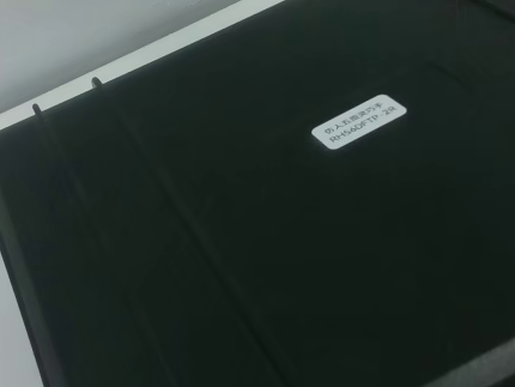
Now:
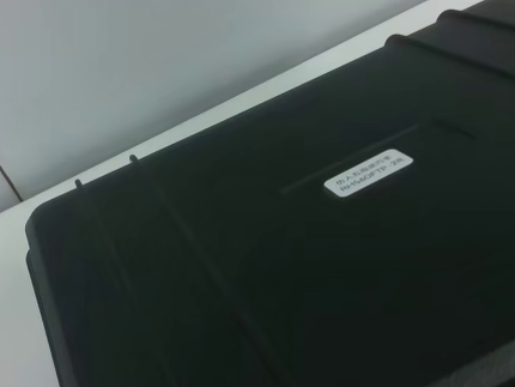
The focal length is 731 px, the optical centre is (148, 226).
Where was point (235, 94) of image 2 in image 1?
[203, 16]
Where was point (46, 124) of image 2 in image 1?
[2, 39]
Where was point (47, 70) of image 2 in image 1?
out of view
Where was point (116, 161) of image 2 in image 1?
[78, 84]
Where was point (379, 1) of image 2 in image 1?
out of view
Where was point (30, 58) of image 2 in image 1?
out of view
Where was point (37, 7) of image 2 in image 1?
out of view
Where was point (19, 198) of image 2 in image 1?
out of view
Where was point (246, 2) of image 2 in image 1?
out of view
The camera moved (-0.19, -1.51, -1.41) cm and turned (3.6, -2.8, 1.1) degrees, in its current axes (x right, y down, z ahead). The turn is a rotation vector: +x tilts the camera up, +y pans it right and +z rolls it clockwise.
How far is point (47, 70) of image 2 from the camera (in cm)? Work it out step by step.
In image 1: out of view, so can't triangulate
Estimated depth ≈ 38.4 cm
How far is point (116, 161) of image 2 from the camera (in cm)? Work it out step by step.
In image 1: (78, 84)
Lens distortion: small
Without the rotation = (78, 84) rotated by (-3.6, 2.8, -1.1) degrees = (112, 133)
Parallax in y = 133 − 161 = -28 px
Pixels from centre = 133 − 226 = -93 px
Depth = (focal length × move down − pixels from centre × move ahead) / parallax = (731 × (-1.51) − (-93) × (-1.41)) / (-28) = (-1103.81 − 131.13) / (-28) = -1234.94 / (-28) = 44.1 cm
